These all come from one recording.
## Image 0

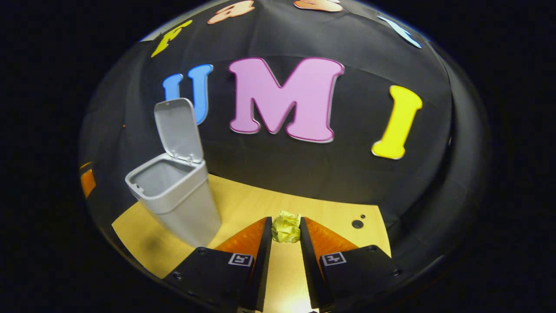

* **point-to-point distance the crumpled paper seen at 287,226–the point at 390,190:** 0.624 metres
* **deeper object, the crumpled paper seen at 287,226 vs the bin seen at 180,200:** The bin
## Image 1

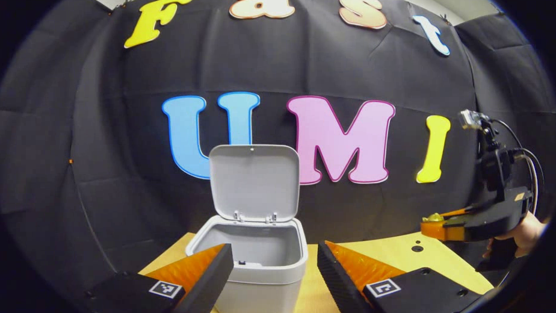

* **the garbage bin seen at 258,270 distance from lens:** 0.242 metres
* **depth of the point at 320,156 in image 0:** 0.458 metres
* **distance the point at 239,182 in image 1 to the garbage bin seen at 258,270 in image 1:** 0.227 metres
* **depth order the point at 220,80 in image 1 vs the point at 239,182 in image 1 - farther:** The point at 220,80 in image 1
